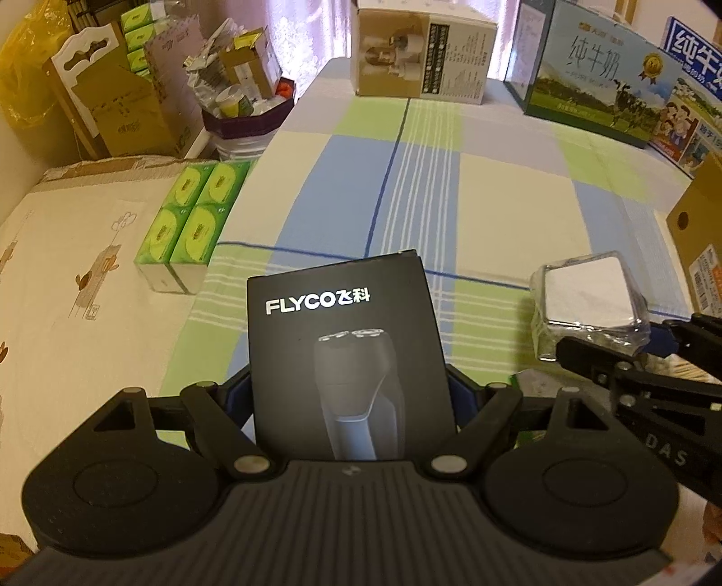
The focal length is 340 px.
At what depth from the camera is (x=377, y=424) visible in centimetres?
11.5

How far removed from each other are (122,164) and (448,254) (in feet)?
3.337

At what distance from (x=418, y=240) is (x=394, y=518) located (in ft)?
0.812

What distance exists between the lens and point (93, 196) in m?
0.756

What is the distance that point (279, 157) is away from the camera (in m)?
0.338

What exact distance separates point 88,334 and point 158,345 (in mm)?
195

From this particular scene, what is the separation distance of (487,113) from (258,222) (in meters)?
0.351

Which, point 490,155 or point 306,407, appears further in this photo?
point 490,155

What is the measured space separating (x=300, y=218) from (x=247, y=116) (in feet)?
2.385

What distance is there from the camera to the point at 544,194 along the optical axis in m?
0.313

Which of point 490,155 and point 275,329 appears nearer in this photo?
point 275,329

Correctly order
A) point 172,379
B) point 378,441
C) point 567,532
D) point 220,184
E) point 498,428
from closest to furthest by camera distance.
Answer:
point 567,532, point 498,428, point 378,441, point 172,379, point 220,184

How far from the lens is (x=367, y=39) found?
33.8 cm

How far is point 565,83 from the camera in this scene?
0.348 metres

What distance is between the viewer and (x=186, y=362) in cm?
21.5

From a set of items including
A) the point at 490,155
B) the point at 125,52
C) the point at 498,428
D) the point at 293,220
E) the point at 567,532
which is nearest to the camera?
the point at 567,532

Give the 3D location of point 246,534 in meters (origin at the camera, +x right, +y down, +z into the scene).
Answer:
(-0.017, 0.039, 0.041)

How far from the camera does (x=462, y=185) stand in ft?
1.034

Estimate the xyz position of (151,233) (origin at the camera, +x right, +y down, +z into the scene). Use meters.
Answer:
(-0.364, -0.099, 0.529)

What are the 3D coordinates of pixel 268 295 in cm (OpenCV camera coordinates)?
(-3.5, 0.3, 13.8)

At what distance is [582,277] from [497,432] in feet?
0.510

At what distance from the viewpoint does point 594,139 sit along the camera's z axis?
39.4 cm
